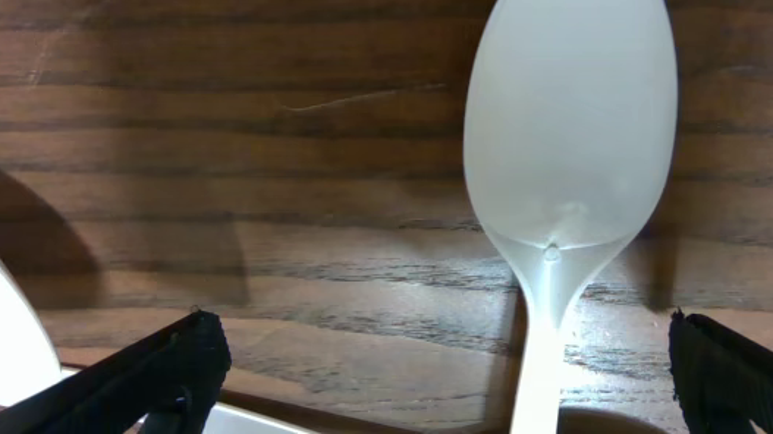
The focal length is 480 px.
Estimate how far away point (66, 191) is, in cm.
10.0
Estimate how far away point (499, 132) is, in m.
0.09
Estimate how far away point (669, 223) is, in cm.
9.9
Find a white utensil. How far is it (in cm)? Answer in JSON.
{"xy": [571, 116], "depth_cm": 8.6}
